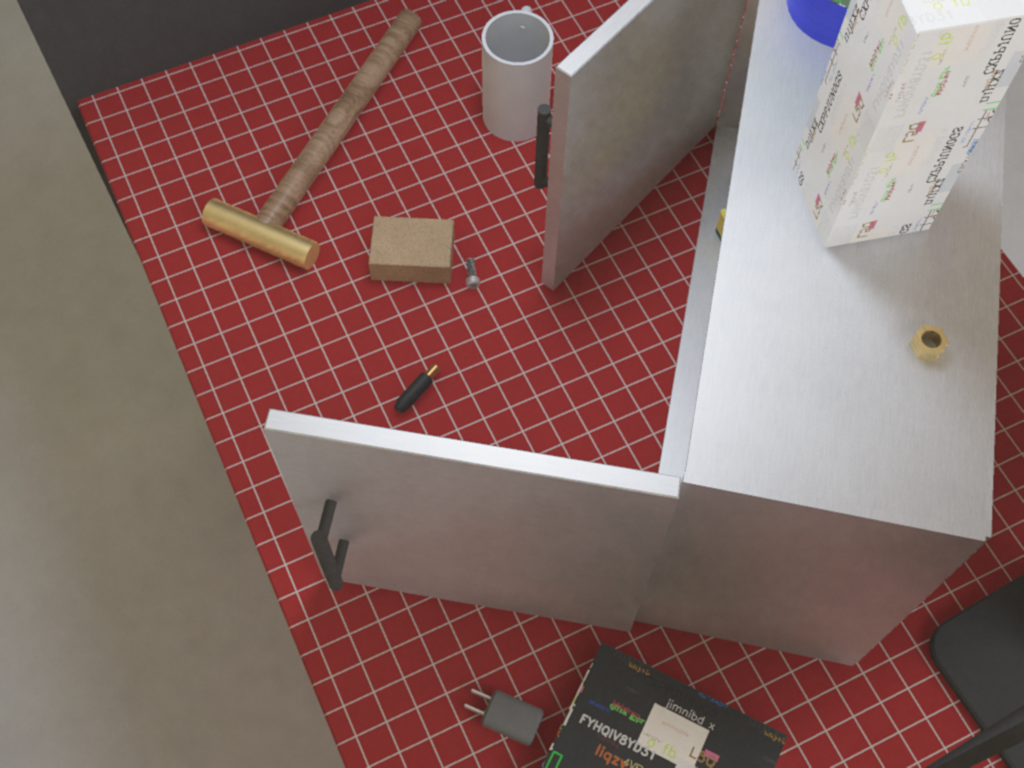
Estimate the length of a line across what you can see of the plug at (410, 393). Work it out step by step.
Physical size ≈ 5.5 cm
Endpoints: (396, 410), (437, 365)
Size in the image = √((437 - 396)² + (410 - 365)²) = 61 px
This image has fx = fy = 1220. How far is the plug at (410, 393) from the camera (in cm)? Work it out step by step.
Distance = focal length · physical size / size in the image = 1220 · 5.5 / 61 = 110.0 cm
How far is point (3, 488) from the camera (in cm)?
183.1
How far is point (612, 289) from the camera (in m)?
1.128
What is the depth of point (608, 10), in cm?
128.2
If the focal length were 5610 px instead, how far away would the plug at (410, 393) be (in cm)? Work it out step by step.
Distance = focal length · physical size / size in the image = 5610 · 5.5 / 61 = 505.8 cm
